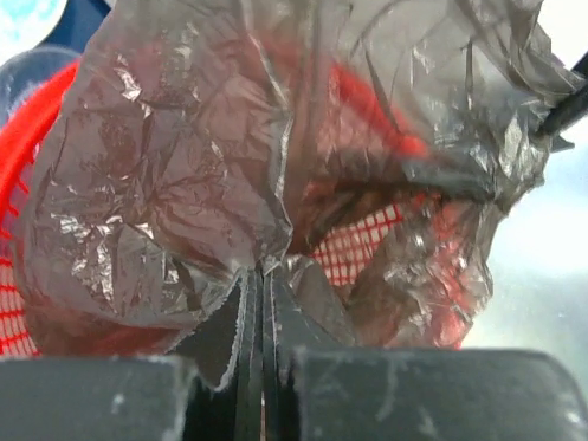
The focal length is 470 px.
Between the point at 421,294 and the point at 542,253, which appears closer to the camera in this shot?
the point at 421,294

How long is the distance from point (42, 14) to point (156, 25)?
0.30 metres

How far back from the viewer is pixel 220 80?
6.05 inches

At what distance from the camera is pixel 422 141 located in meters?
0.18

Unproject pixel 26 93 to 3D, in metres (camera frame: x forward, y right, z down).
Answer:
(0.339, -0.202, -0.096)

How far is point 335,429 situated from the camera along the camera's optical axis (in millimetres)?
31

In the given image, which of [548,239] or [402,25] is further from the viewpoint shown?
[548,239]

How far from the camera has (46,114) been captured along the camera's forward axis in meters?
0.20

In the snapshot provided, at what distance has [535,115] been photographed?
183 mm

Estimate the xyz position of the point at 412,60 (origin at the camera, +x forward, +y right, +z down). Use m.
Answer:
(0.176, 0.044, -0.060)

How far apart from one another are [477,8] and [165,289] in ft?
0.49

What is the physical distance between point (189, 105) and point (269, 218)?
0.05 metres

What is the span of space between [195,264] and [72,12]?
1.236 feet

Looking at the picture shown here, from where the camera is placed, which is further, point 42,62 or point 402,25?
point 42,62

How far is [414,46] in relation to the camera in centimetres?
17.5

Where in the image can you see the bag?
(282, 125)

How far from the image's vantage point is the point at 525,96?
0.18 meters

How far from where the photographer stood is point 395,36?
0.567 feet
